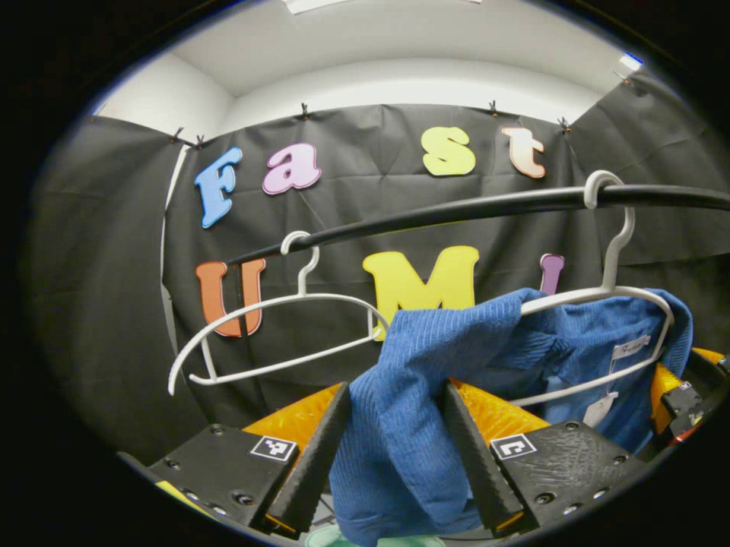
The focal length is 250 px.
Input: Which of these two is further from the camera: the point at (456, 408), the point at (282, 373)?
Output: The point at (282, 373).
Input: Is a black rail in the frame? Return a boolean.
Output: True
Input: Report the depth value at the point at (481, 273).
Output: 59.3 cm.
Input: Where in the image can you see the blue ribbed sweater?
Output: (579, 342)
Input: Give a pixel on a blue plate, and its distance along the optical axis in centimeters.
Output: I can't answer that: there isn't a blue plate in the photo.
